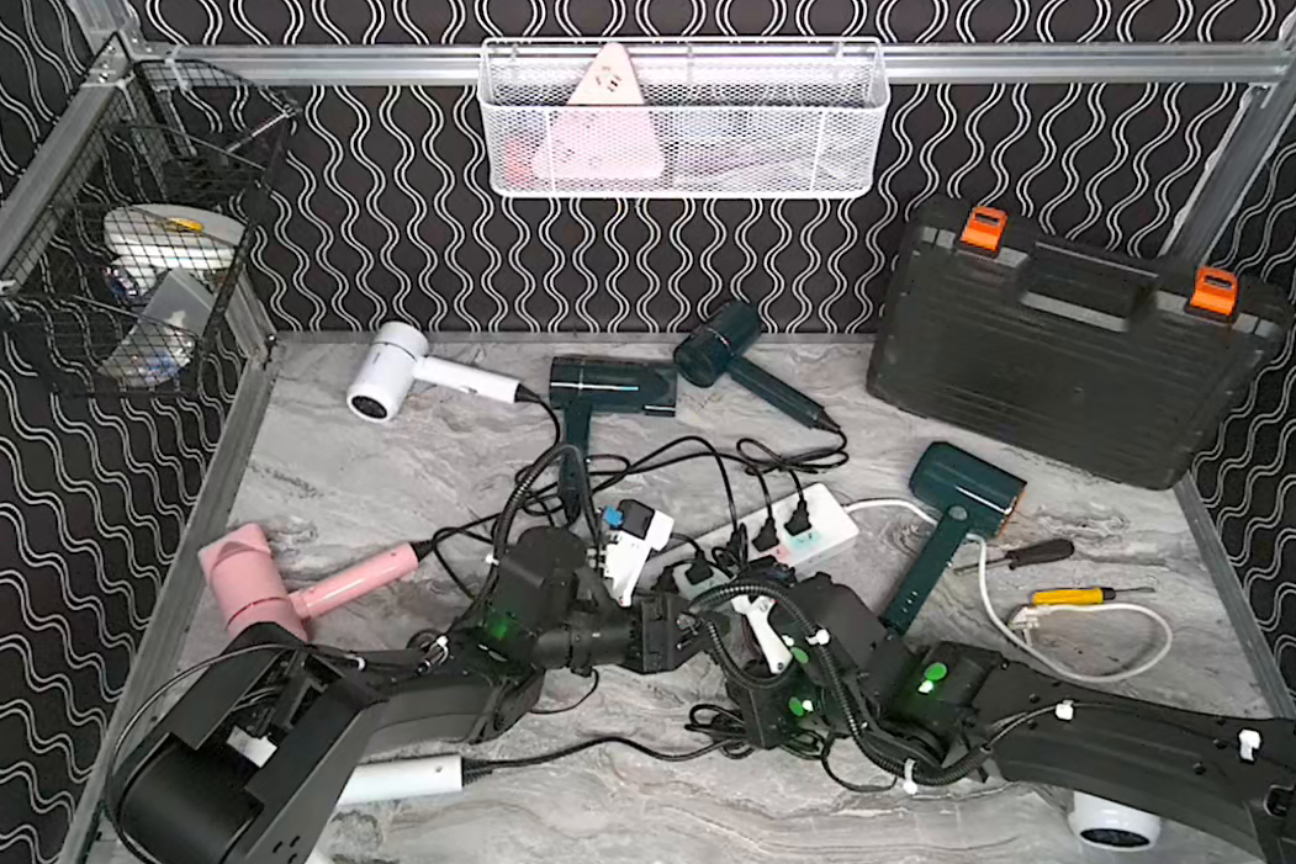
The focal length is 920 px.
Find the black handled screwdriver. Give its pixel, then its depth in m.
(1057, 547), 1.021 m
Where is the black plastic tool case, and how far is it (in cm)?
(1128, 369), 94.7 cm
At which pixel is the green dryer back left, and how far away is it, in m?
(581, 385), 1.103 m
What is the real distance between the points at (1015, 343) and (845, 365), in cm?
25.9
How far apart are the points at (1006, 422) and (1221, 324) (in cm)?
25.2
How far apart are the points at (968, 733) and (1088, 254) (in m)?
0.560
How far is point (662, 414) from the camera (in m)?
1.136
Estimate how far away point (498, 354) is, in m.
1.222
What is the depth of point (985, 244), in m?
0.939
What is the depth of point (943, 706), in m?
0.599
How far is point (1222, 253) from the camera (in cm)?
109.2
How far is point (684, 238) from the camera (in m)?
1.164
